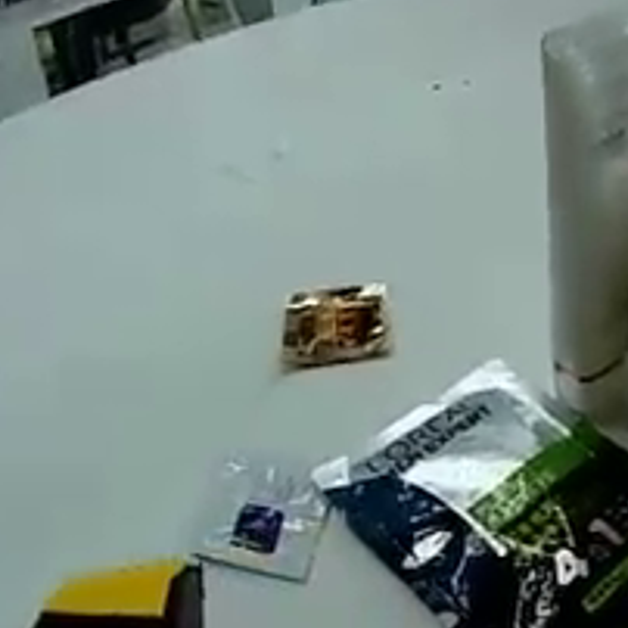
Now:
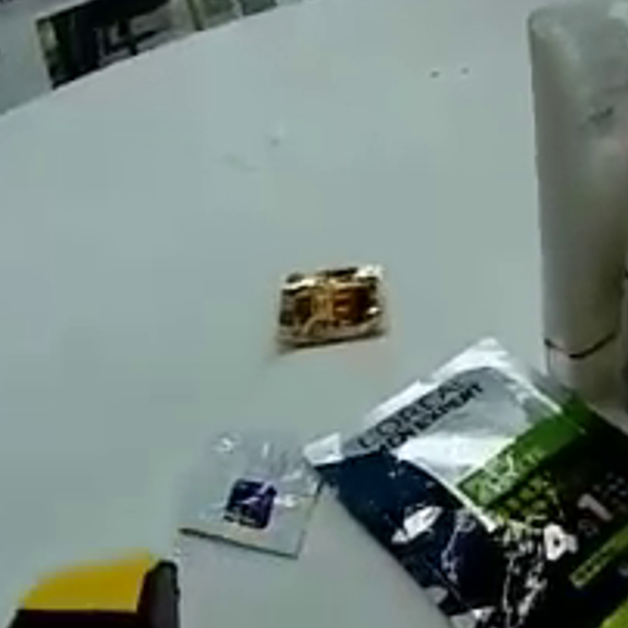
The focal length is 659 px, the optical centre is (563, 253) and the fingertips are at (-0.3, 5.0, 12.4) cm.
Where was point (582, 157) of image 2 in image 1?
[593, 177]
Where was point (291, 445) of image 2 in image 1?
[298, 469]
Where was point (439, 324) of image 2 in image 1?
[445, 344]
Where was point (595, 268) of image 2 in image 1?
[605, 291]
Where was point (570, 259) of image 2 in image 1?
[580, 282]
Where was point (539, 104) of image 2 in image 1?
[551, 126]
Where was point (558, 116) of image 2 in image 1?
[569, 137]
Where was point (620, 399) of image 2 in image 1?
out of view
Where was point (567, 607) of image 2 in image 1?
out of view
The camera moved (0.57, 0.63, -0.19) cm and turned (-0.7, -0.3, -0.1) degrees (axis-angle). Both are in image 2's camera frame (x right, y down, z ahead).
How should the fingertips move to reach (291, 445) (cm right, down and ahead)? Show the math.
Match in image 1: (298, 469)
Lens distortion: too large to triangulate
Depth ≈ 28.6 cm
Right of the camera ≈ -13.0 cm
Down from the camera ≈ 9.2 cm
From the fingertips = (right, down, depth) - fingertips = (-13.0, 9.2, 28.6) - (-0.3, 5.0, 12.4) = (-12.7, 4.2, 16.2) cm
Between the fingers? no
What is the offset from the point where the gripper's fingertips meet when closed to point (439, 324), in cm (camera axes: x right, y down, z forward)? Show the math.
Match in image 1: (445, 344)
Lens distortion: small
With the camera's turn undone = (445, 344) rotated by (0.7, 0.3, 0.1) degrees = (449, 336)
Shift in y = 336 - 324 = 12 px
Pixels from centre = 336 - 253 = 83 px
Depth = (focal length × move down - pixels from centre × move ahead) / shift = (659 × 0.63 - 83 × (-0.19)) / 12 = (415.17 - (-15.77)) / 12 = 430.94 / 12 = 35.9 cm
Right of the camera = (x - centre x) × depth / focal length = (439 - 563) × 35.9 / 659 = -6.8 cm
Down from the camera = (y - centre y) × depth / focal length = (324 - 253) × 35.9 / 659 = 3.9 cm
From the fingertips = (right, down, depth) - fingertips = (-6.8, 3.9, 35.9) - (-0.3, 5.0, 12.4) = (-6.5, -1.1, 23.5) cm
Between the fingers? no
